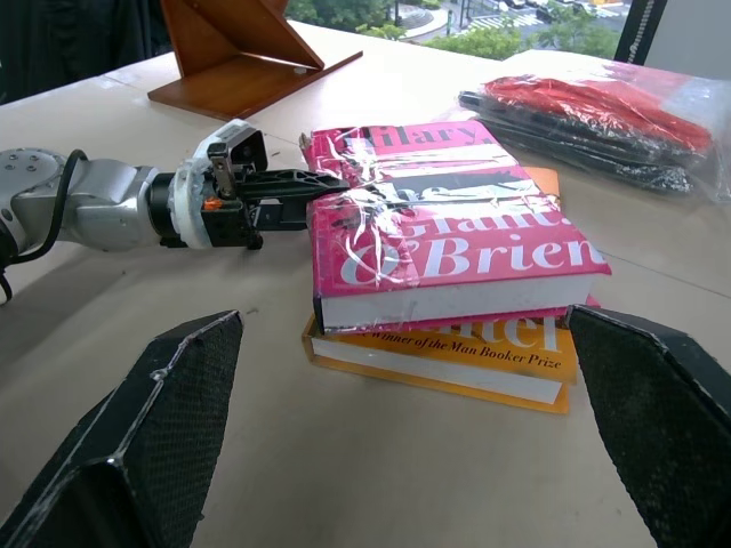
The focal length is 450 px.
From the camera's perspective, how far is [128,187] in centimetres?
30.5

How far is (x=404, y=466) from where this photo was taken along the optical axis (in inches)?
9.16

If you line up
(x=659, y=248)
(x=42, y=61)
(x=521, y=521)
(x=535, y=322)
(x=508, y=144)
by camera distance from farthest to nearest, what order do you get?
(x=42, y=61) → (x=508, y=144) → (x=659, y=248) → (x=535, y=322) → (x=521, y=521)

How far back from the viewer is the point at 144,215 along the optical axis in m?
0.303

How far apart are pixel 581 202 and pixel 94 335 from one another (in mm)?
412

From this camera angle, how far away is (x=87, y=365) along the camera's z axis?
0.941ft

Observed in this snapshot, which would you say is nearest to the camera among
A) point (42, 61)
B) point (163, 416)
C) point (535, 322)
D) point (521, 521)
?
point (163, 416)

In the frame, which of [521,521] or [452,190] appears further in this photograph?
[452,190]

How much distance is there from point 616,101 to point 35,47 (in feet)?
3.267

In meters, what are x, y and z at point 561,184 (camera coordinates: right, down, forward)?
(0.193, -0.086, 0.427)

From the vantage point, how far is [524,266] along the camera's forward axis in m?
0.228

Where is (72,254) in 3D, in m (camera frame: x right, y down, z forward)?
(-0.239, -0.017, 0.371)

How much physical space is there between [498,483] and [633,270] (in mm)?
209

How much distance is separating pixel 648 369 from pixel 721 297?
31.9 cm

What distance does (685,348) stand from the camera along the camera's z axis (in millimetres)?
71

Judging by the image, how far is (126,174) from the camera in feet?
1.016

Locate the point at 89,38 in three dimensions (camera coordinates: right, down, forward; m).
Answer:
(-0.509, -0.447, 0.838)

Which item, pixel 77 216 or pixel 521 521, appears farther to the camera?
pixel 77 216

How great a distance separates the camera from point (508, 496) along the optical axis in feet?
0.720

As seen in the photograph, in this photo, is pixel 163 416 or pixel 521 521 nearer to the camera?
pixel 163 416

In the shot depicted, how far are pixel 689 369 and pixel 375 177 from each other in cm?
26.6

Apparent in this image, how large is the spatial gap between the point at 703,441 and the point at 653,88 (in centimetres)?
51.9

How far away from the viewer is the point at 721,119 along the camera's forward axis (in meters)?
0.430
